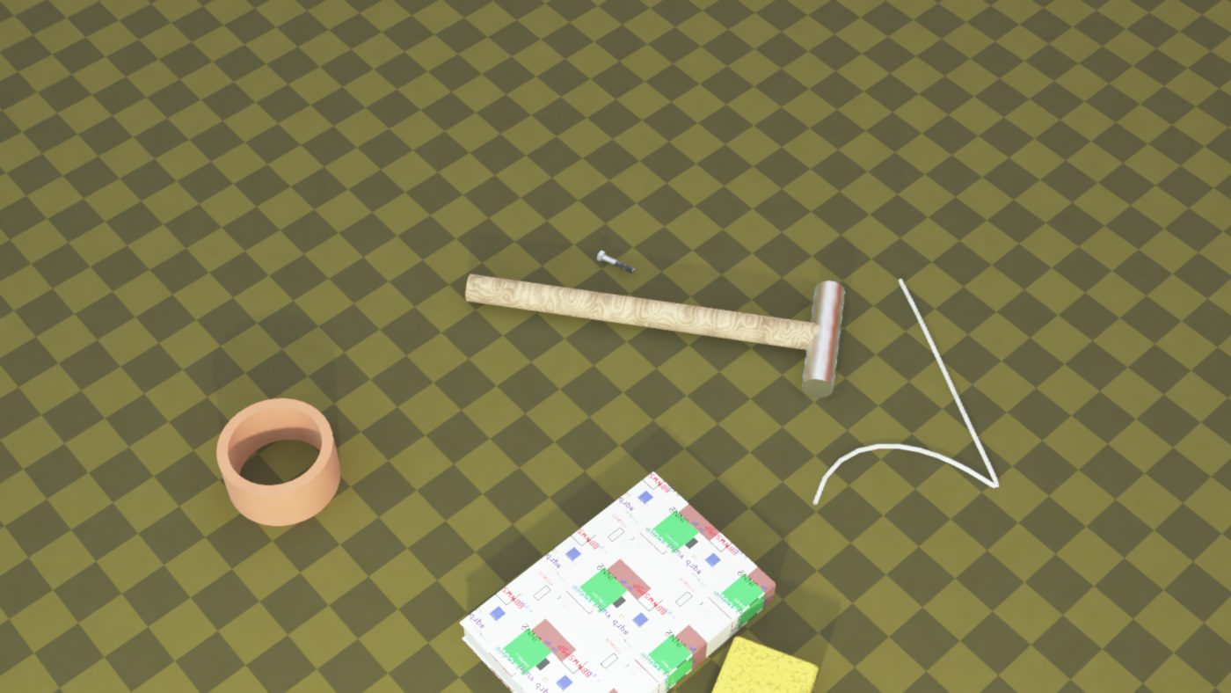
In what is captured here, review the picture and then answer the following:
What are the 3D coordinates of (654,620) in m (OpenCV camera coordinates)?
(0.030, 0.210, 1.247)

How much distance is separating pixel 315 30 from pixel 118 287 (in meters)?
0.37

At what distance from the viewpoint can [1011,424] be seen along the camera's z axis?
1391mm

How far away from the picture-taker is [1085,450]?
1.38 meters

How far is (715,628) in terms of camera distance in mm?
1243

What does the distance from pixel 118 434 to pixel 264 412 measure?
0.14m

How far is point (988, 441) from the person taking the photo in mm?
1380

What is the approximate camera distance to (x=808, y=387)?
4.585 feet

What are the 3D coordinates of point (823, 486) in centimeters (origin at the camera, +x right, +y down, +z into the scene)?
(17.3, 11.6, 134.9)

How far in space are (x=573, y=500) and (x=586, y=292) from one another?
0.20 meters

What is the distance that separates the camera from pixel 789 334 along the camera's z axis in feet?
4.66

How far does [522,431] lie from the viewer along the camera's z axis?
1.38 metres

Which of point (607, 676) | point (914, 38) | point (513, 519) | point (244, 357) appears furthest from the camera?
point (914, 38)

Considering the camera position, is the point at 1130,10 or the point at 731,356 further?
the point at 1130,10

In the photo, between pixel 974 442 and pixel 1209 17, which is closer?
pixel 974 442

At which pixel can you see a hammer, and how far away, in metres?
[688,319], 1.429 metres

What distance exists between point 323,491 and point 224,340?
0.665 feet

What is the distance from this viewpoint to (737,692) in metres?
1.20
